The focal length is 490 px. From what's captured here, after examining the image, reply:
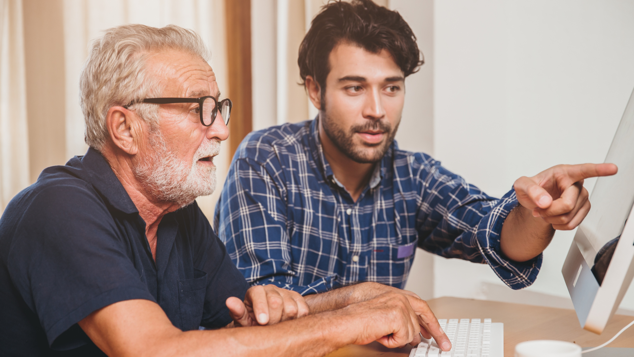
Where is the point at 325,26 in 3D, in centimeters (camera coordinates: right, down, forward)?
(3, -51, 165)

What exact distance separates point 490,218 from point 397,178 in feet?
1.28

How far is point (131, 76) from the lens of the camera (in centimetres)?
91

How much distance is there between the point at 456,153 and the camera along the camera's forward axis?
2.24 m

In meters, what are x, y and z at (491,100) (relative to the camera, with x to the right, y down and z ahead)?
(0.75, -0.34, 2.10)

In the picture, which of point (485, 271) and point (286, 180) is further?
point (485, 271)

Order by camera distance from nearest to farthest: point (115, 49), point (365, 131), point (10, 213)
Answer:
point (10, 213)
point (115, 49)
point (365, 131)

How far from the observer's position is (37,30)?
1.80 meters

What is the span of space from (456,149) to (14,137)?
1795 millimetres

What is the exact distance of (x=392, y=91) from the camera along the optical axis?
5.12 ft

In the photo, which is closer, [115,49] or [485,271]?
[115,49]

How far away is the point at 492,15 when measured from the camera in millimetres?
2090

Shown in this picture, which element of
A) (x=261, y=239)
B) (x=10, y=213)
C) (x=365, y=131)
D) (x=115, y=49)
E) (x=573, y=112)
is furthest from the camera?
(x=573, y=112)

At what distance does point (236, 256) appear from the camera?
4.31 feet

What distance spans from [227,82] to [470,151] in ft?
4.00

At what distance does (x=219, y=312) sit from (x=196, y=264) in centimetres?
12

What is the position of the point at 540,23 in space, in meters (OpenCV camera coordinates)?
(0.88, -0.61, 1.93)

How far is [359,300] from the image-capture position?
0.99 metres

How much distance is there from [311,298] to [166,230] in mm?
353

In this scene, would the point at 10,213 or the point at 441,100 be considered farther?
the point at 441,100

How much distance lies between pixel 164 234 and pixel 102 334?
0.34 metres

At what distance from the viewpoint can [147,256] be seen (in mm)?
928

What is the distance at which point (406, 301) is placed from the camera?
0.88m
